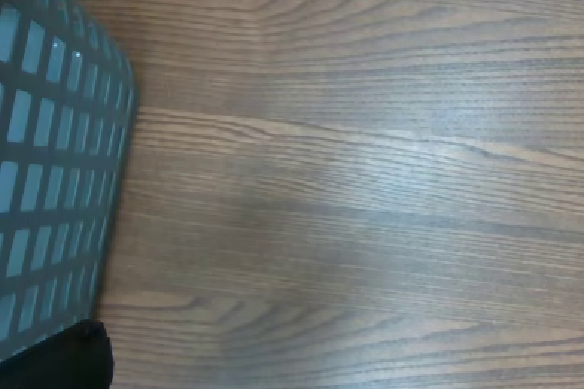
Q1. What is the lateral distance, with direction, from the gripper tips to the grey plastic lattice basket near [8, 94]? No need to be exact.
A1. Left: 0.17 m.

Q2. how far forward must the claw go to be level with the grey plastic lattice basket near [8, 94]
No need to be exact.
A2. 0.15 m.

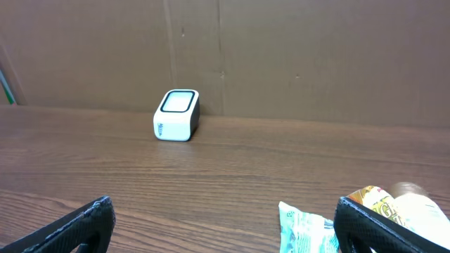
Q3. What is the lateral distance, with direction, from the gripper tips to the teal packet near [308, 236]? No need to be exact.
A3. Right: 0.10 m.

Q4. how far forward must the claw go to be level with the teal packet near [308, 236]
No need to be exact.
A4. 0.11 m.

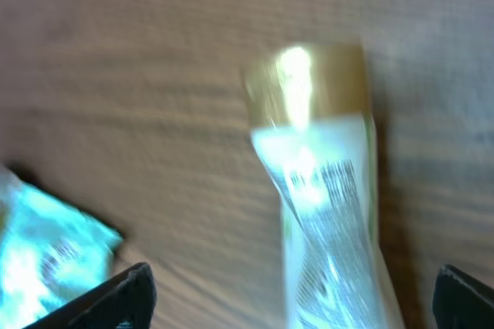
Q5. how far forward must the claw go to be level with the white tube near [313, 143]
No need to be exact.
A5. 0.03 m.

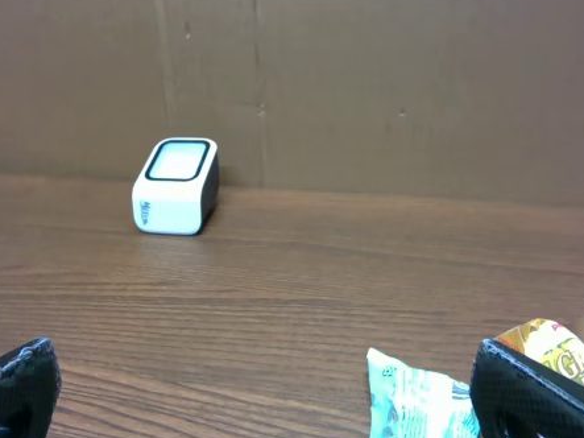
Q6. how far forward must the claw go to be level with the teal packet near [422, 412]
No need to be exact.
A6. 0.11 m.

